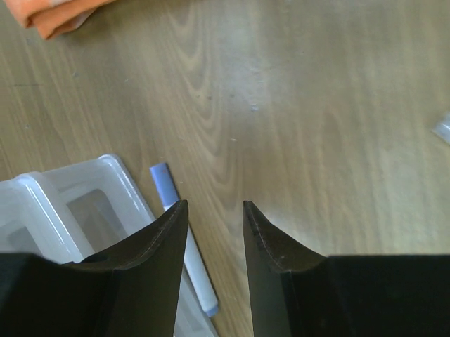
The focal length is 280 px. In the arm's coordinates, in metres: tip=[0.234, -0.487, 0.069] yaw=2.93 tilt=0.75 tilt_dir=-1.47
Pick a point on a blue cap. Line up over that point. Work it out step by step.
Blue cap: at (159, 171)
Spot straight below the gripper: (236, 187)
Error right in the image ≈ -0.055 m
Error up in the image ≈ 0.011 m
Image right, in the arm's axes = (cos(yaw), sin(yaw)) = (cos(2.93), sin(2.93)) = (-0.978, 0.210)
Image up, in the arm's axes = (-sin(yaw), cos(yaw)) = (-0.210, -0.978)
Move = error right · image right + error up · image up = -0.055 · (-0.978, 0.210) + 0.011 · (-0.210, -0.978) = (0.051, -0.022) m
Goal = tip + move = (0.234, -0.487) + (0.051, -0.022) = (0.285, -0.509) m
Length of the move = √(0.051² + (-0.022)²) = 0.056 m
Lined up before the move (within 0.02 m)? 0.056 ≥ 0.02, so no
